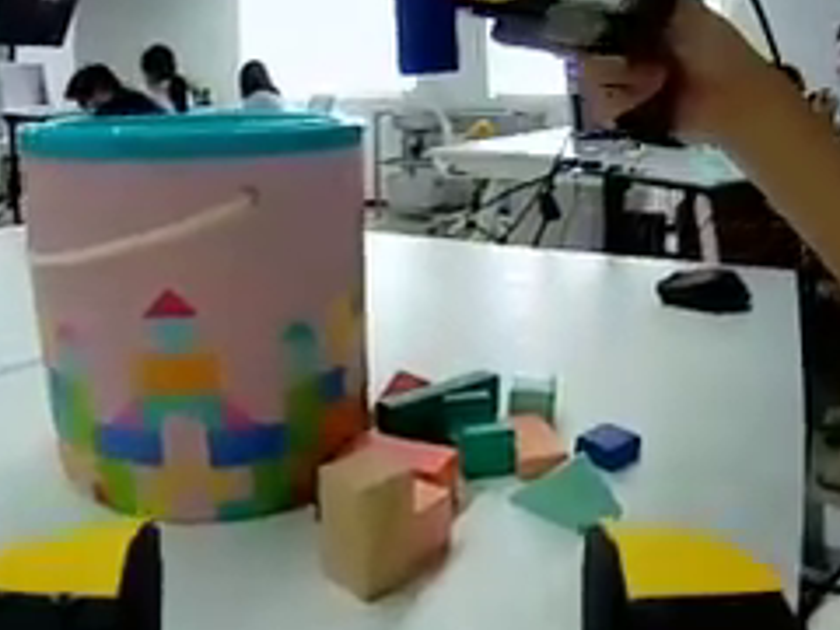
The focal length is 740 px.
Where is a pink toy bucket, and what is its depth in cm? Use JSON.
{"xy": [194, 313], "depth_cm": 33.8}
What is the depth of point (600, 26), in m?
0.343
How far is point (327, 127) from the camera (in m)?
0.355
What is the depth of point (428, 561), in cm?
32.0
